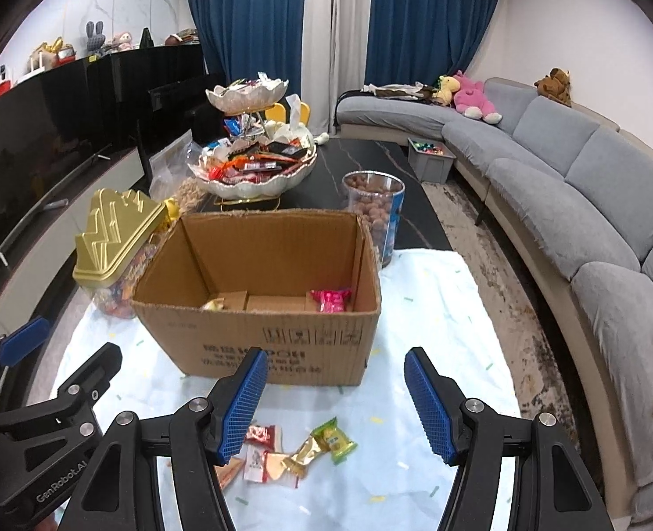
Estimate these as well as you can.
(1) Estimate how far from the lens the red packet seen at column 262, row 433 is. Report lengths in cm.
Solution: 25 centimeters.
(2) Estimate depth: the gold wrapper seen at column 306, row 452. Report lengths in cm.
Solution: 24 centimeters.
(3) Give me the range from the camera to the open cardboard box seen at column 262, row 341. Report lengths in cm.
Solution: 23 centimeters.
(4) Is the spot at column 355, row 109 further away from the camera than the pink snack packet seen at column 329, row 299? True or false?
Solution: True.
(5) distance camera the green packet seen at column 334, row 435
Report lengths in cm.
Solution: 25 centimeters.
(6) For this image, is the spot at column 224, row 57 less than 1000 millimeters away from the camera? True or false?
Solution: False.
